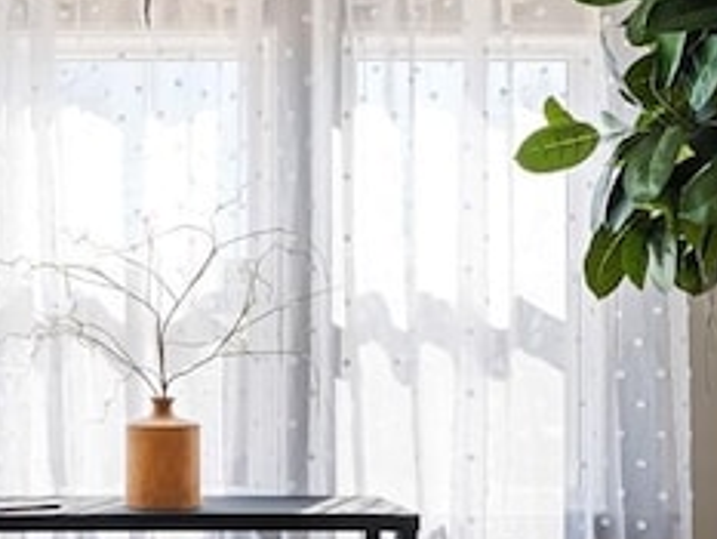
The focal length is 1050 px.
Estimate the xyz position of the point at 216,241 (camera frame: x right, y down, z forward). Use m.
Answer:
(-0.34, -0.07, 2.54)

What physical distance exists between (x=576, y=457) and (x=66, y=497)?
1224 mm

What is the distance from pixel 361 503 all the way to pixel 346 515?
17cm

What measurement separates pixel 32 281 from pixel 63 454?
420 mm

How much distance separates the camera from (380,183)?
2642 mm

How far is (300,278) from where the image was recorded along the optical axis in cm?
258

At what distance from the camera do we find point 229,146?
8.47 feet

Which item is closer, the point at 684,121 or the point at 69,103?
the point at 684,121

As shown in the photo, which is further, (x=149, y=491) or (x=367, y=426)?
(x=367, y=426)

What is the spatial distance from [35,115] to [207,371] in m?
0.74

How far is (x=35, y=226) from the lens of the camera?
244 cm

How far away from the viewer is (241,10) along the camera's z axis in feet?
8.51

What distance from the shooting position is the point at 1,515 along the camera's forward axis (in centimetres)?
202

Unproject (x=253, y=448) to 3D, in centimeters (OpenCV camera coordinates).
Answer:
(-25, 42, 249)

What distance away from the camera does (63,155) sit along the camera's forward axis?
2486mm

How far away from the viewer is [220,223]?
8.35 ft

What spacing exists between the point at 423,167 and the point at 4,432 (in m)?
1.19

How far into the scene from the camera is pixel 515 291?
8.75 ft

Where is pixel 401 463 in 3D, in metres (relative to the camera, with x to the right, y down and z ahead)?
(0.09, 0.47, 2.58)

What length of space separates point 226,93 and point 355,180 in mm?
375

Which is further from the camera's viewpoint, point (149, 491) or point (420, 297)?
point (420, 297)
